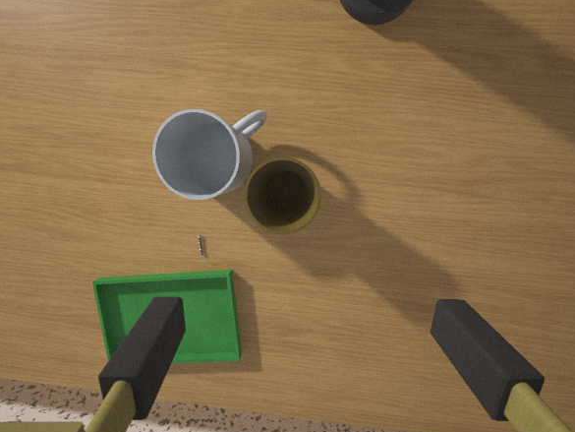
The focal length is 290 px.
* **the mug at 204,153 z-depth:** 0.363 meters
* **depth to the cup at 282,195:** 0.367 meters
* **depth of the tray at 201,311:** 0.399 meters
